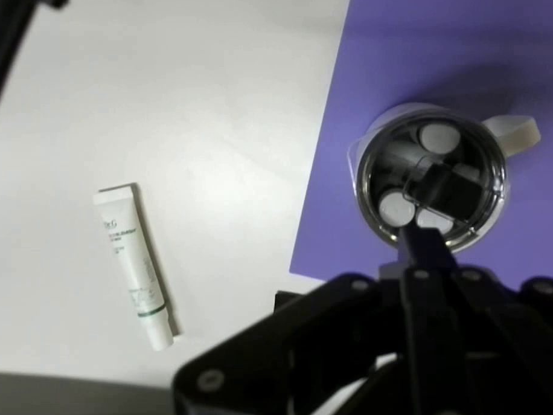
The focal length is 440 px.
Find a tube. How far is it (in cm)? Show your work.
Pixel: (134, 266)
Endpoints: (112, 187), (156, 350)
Apparent size = √((156 - 112)² + (350 - 187)²) = 169 px
True size ≈ 14.4 cm
Distance = focal length · true size / apparent size = 440 · 14.4 / 169 = 37.5 cm
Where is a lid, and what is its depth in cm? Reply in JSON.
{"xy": [399, 156], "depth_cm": 24.7}
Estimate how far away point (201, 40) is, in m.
0.33
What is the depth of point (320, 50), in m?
0.33
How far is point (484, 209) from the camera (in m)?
0.25
